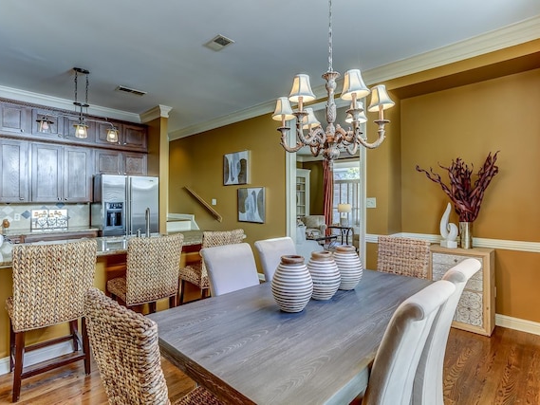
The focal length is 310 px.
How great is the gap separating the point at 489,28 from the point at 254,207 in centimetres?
347

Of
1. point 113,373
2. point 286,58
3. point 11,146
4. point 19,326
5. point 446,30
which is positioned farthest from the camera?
point 11,146

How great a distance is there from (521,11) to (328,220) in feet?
23.4

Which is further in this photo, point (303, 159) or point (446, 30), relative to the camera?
point (303, 159)

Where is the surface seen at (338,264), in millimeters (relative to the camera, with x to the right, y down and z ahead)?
(413, 372, 1854)

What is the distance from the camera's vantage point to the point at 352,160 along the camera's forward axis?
346 inches

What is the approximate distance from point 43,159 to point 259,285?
3.99 metres

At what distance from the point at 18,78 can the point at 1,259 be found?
266 centimetres

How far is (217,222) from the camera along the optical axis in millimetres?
5604

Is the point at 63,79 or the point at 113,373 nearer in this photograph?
the point at 113,373

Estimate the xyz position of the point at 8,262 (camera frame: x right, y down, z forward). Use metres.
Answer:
(-1.73, 0.40, 2.06)

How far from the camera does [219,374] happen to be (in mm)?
984

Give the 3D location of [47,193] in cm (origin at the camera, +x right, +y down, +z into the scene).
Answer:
(-306, -13, 430)

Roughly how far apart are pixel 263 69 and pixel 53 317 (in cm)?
296

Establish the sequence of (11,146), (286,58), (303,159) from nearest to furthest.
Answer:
(286,58) < (11,146) < (303,159)

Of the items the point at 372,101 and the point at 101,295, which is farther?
the point at 372,101

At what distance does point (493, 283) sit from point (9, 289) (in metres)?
4.15

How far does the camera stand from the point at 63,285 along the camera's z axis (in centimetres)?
210

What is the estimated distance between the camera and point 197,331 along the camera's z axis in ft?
4.30

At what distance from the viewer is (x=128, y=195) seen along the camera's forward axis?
4629 millimetres

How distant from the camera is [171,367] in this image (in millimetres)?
2388

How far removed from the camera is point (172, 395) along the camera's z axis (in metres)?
2.06

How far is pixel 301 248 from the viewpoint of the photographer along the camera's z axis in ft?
20.7
